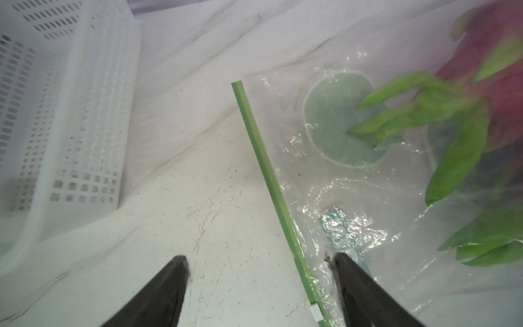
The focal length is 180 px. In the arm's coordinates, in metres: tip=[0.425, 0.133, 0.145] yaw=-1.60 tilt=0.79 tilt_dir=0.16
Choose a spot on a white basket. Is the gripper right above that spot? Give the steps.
White basket: pixel (77, 49)
Where the gripper would land: (278, 242)
Gap right in the picture ≈ -0.171 m
Gap up in the picture ≈ 0.159 m
Picture right, in the arm's axes = (cos(yaw), sin(yaw)) = (cos(-1.60), sin(-1.60)) = (-0.029, -1.000)
Picture up, in the arm's axes = (-sin(yaw), cos(yaw)) = (1.000, -0.029)
Move = gap right × picture right + gap up × picture up = -0.171 × (-0.029, -1.000) + 0.159 × (1.000, -0.029) = (0.164, 0.166) m
Goal = tip + move = (0.425, 0.133) + (0.164, 0.166) = (0.589, 0.299) m
Length of the move = √(0.164² + 0.166²) = 0.233 m
Lined up (within 0.02 m)? 0.233 ≥ 0.02, so no
